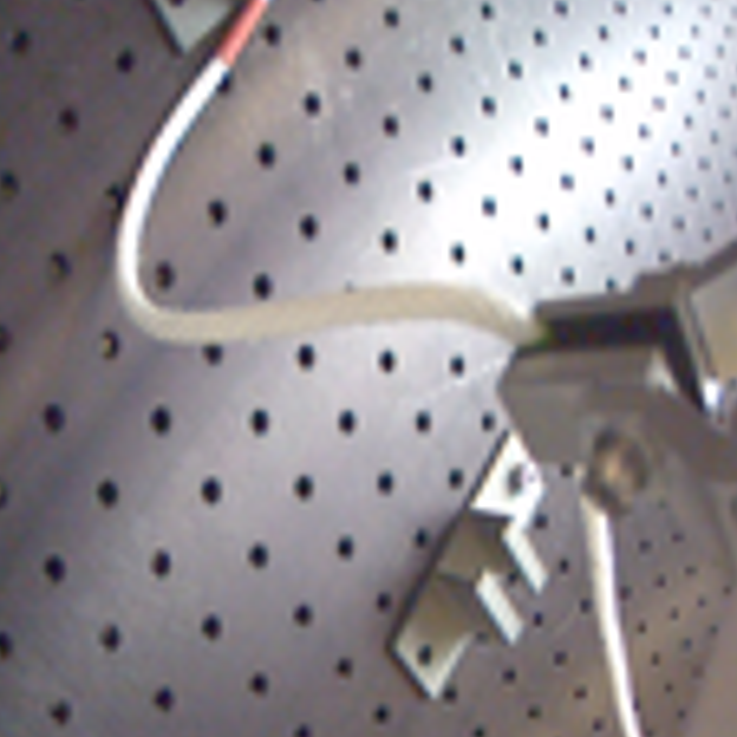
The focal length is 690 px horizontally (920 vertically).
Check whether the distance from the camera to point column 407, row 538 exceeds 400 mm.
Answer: nope
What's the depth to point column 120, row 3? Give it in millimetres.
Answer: It's roughly 203 mm from the lens.
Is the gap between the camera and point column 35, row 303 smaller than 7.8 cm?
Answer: nope
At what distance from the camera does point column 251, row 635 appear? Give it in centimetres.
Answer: The depth is 22.9 cm.
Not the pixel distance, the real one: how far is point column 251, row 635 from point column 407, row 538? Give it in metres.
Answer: I'd say 0.069 m.
